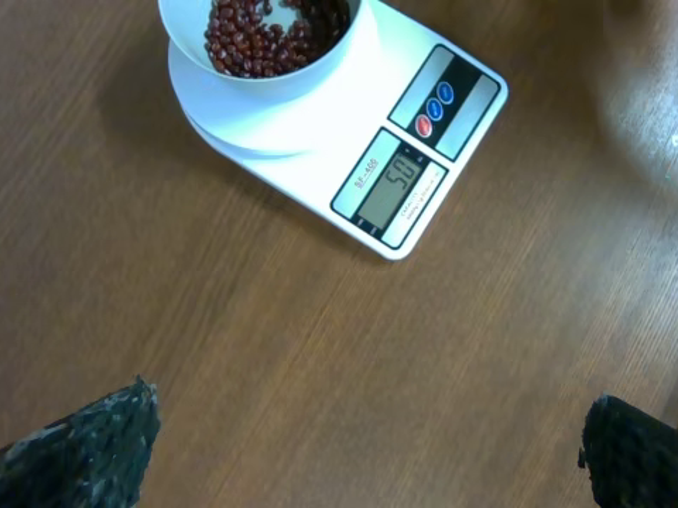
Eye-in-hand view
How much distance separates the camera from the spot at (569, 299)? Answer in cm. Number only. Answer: 30.6
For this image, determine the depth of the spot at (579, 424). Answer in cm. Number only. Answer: 29.4
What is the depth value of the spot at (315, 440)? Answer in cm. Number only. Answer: 31.0
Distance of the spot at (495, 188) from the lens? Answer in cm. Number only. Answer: 32.2
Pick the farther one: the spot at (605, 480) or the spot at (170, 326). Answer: spot at (170, 326)
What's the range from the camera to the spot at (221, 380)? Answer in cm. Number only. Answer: 32.3
